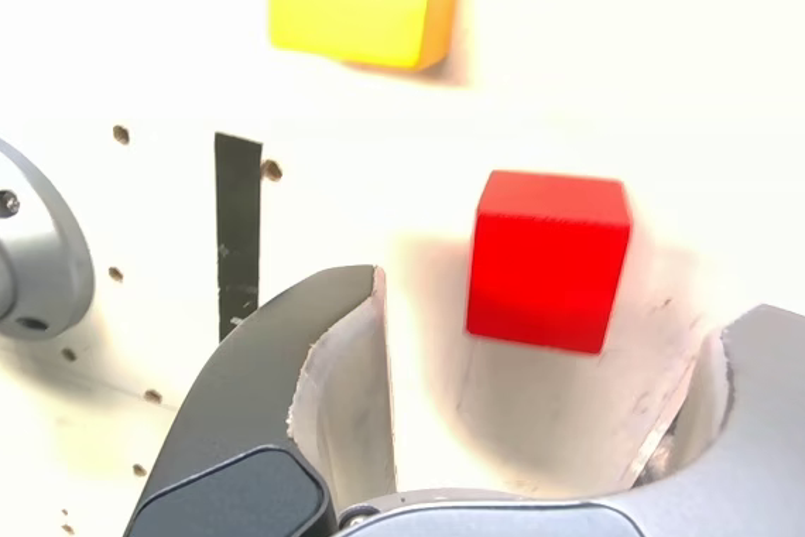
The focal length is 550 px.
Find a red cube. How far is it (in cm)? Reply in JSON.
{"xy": [551, 259], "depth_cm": 14.8}
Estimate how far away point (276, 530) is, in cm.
6.4
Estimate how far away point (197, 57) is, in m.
0.189
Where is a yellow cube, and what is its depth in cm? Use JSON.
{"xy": [356, 19], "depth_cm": 13.1}
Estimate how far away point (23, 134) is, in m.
0.227
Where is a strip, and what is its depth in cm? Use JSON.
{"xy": [236, 231], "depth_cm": 22.0}
